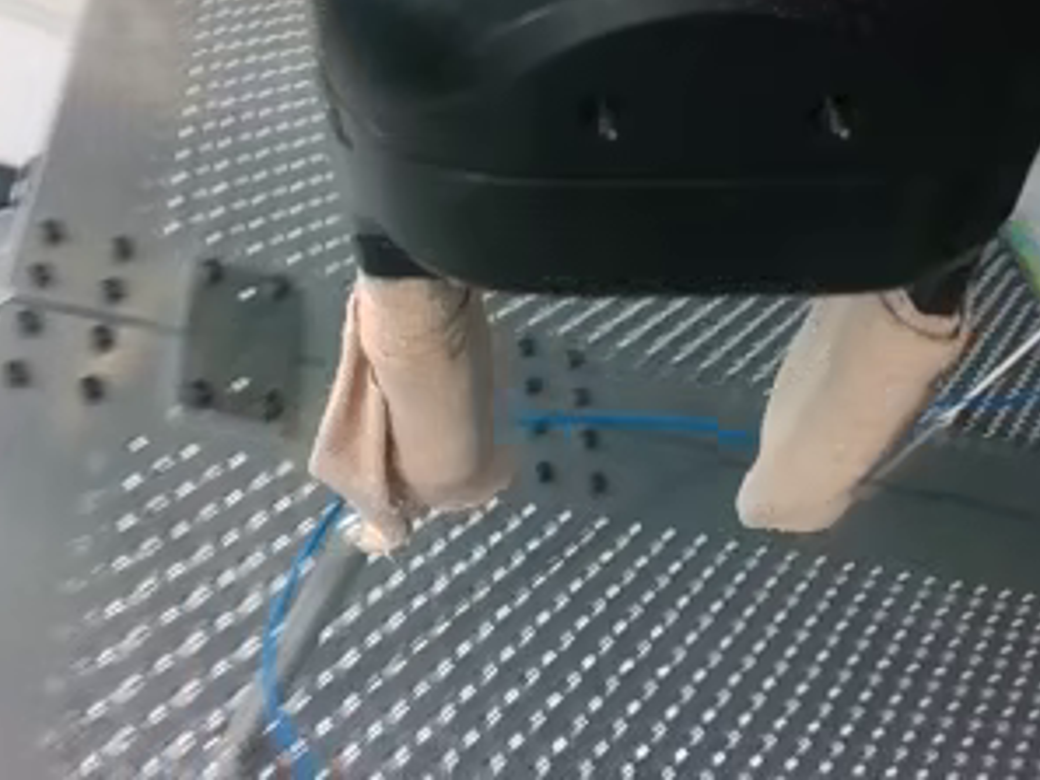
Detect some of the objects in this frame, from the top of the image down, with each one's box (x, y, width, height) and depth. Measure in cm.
- blue cable: [515, 409, 241, 39]; 54.9 cm
- silver metal rod: [214, 518, 154, 262]; 29.8 cm

